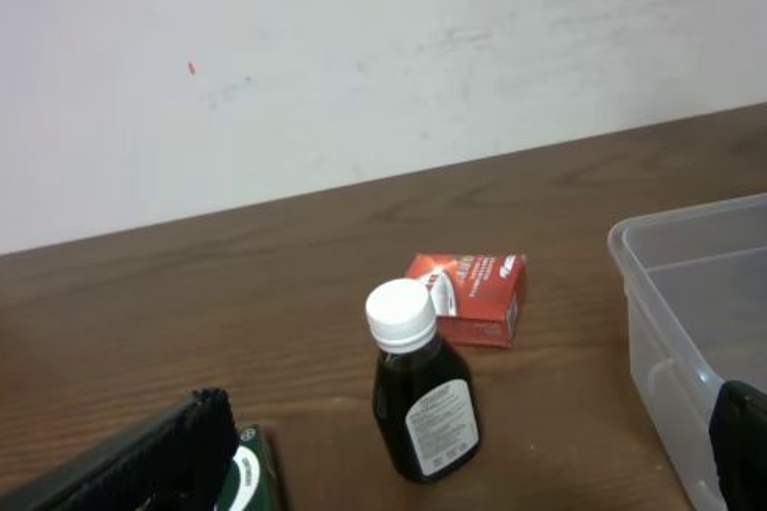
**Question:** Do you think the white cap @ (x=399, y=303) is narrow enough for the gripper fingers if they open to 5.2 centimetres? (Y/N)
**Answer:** Y

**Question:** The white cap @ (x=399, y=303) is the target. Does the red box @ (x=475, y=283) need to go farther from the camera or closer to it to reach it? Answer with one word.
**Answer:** Closer

